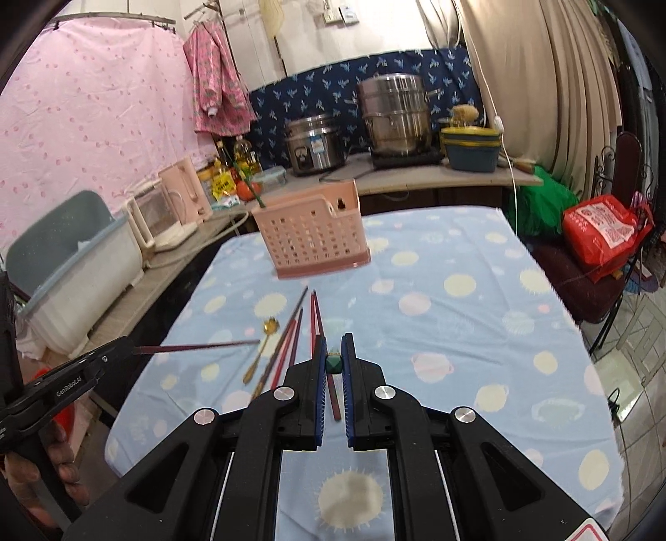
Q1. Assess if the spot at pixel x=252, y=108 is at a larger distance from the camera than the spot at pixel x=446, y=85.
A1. Yes

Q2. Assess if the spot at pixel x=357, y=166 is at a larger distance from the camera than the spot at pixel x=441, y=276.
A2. Yes

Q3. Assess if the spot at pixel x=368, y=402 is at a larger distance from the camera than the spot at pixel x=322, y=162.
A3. No

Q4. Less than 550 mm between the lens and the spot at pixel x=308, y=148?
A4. No

